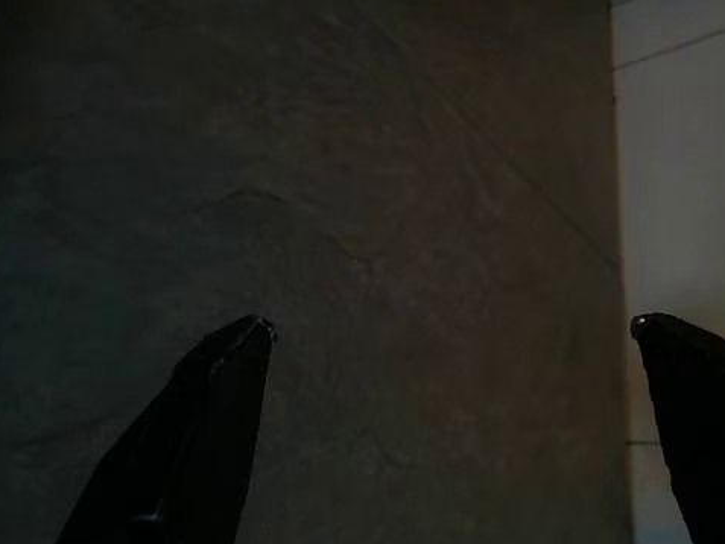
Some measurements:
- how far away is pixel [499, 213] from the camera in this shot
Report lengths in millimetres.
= 472
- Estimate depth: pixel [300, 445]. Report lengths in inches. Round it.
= 11
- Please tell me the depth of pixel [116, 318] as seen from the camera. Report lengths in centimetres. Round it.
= 22
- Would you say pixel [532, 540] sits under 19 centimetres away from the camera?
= No.
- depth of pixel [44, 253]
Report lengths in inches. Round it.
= 8
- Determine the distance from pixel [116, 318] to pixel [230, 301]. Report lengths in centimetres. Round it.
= 5
